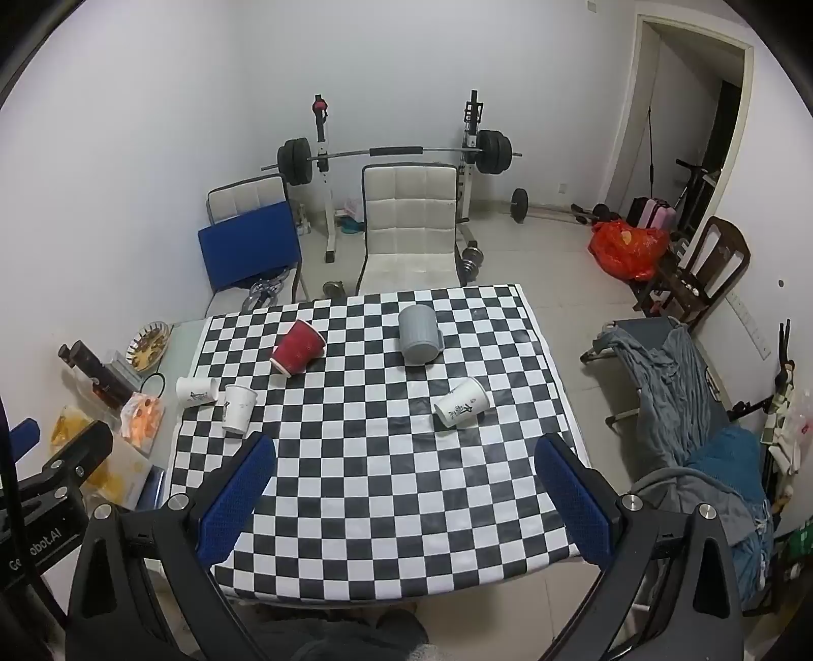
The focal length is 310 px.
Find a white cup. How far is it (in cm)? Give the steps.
Position in the image: (467, 400)
Edge pixels: (441, 419), (484, 389)
Apparent span = √((484 − 441)² + (419 − 389)²) = 52 px
Actual span ≈ 10.0 cm
Depth = focal length × actual span ÷ apparent span = 310 × 10.0 ÷ 52 = 59.6 cm
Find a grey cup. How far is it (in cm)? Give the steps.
Position in the image: (421, 340)
Edge pixels: (409, 306), (427, 362)
Apparent span = √((427 − 409)² + (362 − 306)²) = 59 px
Actual span ≈ 13.0 cm
Depth = focal length × actual span ÷ apparent span = 310 × 13.0 ÷ 59 = 68.3 cm
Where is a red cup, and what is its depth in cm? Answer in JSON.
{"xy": [303, 342], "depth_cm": 65.9}
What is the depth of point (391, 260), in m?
1.425
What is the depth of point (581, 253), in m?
2.240
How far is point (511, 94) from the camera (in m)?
1.722
